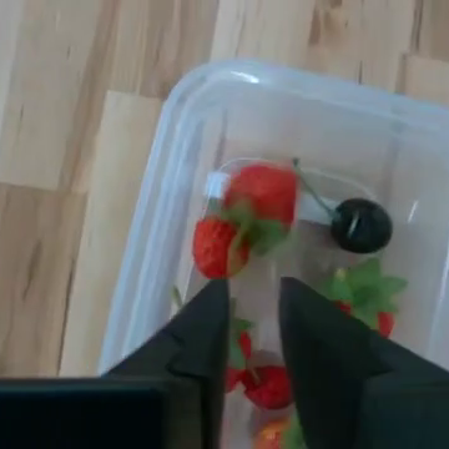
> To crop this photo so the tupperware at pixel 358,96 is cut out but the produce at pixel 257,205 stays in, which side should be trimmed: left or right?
right
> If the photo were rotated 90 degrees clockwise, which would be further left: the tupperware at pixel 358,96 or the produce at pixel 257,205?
the produce
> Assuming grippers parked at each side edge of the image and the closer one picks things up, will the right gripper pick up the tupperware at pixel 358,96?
yes
